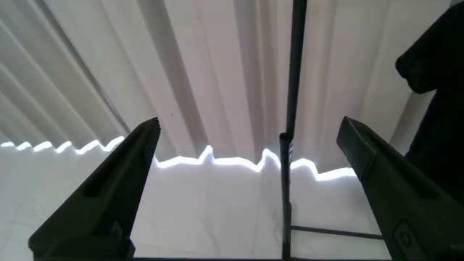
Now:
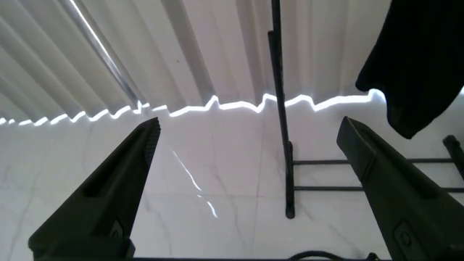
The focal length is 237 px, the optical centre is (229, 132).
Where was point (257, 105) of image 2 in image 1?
[256, 163]
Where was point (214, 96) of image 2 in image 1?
[208, 147]
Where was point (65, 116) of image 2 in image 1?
[49, 144]
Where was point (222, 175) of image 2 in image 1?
[210, 242]
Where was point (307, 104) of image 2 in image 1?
[309, 171]
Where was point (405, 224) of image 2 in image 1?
on the gripper
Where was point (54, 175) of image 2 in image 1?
[27, 214]
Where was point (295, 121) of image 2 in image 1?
[296, 185]
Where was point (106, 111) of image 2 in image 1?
[97, 142]
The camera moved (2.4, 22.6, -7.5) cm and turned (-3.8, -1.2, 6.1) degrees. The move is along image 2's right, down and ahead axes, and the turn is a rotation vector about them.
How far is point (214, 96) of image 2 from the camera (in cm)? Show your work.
Same point in image 1: (208, 147)
Lens distortion: small
Without the rotation = (208, 147) rotated by (3.8, 1.2, -6.1) degrees = (214, 133)
Parallax in y = 133 - 96 = 37 px
Pixels from centre = 133 - 132 = 1 px
Depth = (focal length * move down - pixels from centre * move ahead) / parallax = (237 * 22.6 - 1 * (-7.5)) / 37 = (5356.2 - (-7.5)) / 37 = 5363.7 / 37 = 145.0 cm
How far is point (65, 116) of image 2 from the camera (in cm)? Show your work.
Same point in image 1: (49, 144)
Lens distortion: small
Without the rotation = (49, 144) rotated by (3.8, 1.2, -6.1) degrees = (59, 147)
Parallax in y = 147 - 116 = 31 px
Pixels from centre = 147 - 132 = 15 px
Depth = (focal length * move down - pixels from centre * move ahead) / parallax = (237 * 22.6 - 15 * (-7.5)) / 31 = (5356.2 - (-112.5)) / 31 = 5468.7 / 31 = 176.4 cm
